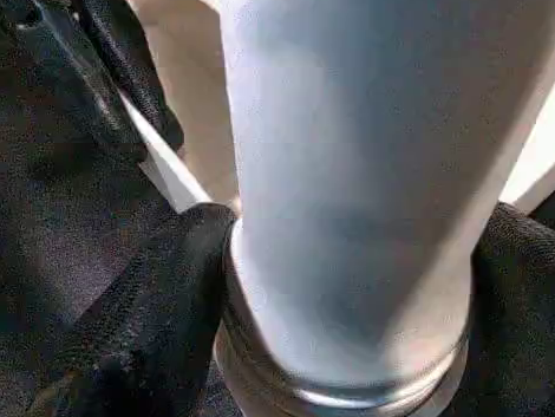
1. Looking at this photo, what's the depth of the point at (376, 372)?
The depth is 7.8 cm.
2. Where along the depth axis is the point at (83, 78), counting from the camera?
I'd say 16.5 cm.
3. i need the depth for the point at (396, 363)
Looks like 7.8 cm.
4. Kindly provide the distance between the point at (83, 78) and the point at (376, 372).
About 14.1 cm.
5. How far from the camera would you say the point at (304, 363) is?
Estimated at 7.9 cm.
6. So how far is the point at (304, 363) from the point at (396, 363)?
Approximately 1.5 cm.
